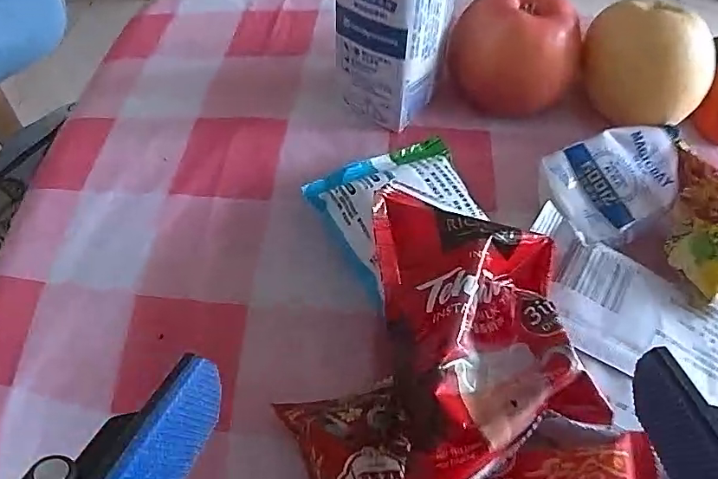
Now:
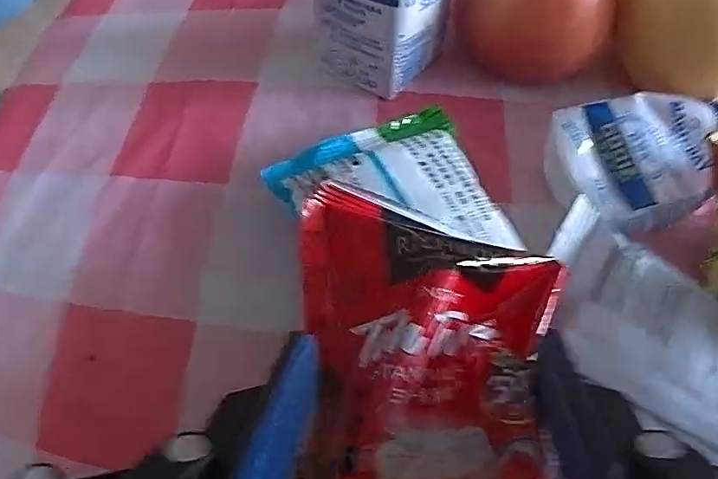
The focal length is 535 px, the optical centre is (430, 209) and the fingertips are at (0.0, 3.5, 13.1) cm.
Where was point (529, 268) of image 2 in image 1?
[533, 242]
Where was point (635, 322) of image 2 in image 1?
[591, 296]
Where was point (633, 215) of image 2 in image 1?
[618, 233]
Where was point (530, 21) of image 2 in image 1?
[509, 66]
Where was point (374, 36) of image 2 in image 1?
[386, 82]
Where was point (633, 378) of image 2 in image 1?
[588, 338]
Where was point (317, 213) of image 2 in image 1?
[382, 204]
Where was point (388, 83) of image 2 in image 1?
[397, 119]
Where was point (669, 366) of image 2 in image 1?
[619, 330]
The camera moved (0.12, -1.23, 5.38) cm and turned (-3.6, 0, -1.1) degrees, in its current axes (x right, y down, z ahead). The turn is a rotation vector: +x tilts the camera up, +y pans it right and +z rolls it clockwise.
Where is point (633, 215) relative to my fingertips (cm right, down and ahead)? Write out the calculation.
Match in image 1: (618, 233)
Lens distortion: too large to triangulate
Depth by eye ~ 18.6 cm
Right of the camera ~ 7.4 cm
Down from the camera ~ 0.2 cm
Offset = (right, down, depth) - fingertips = (7.4, 0.2, 18.6) - (0.0, 3.5, 13.1) = (7.4, -3.3, 5.5) cm
Between the fingers? no
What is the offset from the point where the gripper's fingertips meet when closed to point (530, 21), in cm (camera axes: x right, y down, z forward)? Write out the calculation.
Match in image 1: (509, 66)
Lens distortion: too large to triangulate
Depth by eye ~ 20.6 cm
Right of the camera ~ 4.1 cm
Down from the camera ~ -7.7 cm
Offset = (right, down, depth) - fingertips = (4.1, -7.7, 20.6) - (0.0, 3.5, 13.1) = (4.1, -11.2, 7.5) cm
Between the fingers? no
